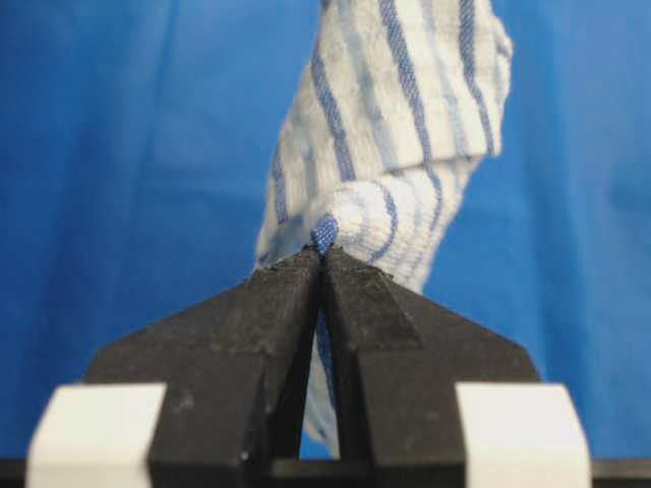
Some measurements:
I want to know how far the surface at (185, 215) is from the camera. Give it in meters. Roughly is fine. 0.48 meters
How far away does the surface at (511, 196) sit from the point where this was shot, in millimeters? 477 millimeters
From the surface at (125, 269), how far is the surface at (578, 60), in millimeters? 386 millimeters
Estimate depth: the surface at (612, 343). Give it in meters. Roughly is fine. 0.42 meters
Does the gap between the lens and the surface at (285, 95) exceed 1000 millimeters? no
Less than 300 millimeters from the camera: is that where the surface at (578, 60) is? no
